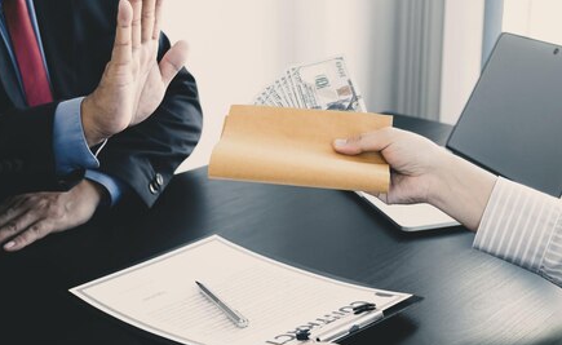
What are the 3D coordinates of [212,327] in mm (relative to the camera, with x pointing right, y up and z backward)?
(-84, -192, -835)

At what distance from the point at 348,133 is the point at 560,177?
1.53 feet

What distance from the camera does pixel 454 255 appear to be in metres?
1.03

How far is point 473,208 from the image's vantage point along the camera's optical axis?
40.1 inches

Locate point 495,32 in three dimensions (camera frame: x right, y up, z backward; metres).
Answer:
(0.74, 0.48, -2.30)

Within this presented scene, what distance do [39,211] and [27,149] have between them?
0.38 feet

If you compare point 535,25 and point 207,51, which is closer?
point 535,25

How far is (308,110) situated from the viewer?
3.45ft

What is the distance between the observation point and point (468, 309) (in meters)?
0.88

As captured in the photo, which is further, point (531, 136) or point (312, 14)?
point (312, 14)

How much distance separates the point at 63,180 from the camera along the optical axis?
1.15 meters

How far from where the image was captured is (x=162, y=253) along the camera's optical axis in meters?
1.04

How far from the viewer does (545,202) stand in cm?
100

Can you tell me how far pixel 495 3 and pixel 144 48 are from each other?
1502 millimetres

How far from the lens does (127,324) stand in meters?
0.86

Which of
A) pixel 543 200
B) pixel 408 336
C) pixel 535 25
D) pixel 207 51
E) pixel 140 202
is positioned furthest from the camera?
pixel 207 51

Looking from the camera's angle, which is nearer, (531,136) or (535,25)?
(531,136)

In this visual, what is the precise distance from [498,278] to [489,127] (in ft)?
1.76

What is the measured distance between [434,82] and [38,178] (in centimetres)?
175

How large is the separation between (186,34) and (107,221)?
144 centimetres

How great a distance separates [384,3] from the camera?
2742 mm

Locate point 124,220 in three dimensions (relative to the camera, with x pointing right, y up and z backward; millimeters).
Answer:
(-274, -84, -1195)

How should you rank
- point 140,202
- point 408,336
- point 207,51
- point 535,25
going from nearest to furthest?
point 408,336 < point 140,202 < point 535,25 < point 207,51
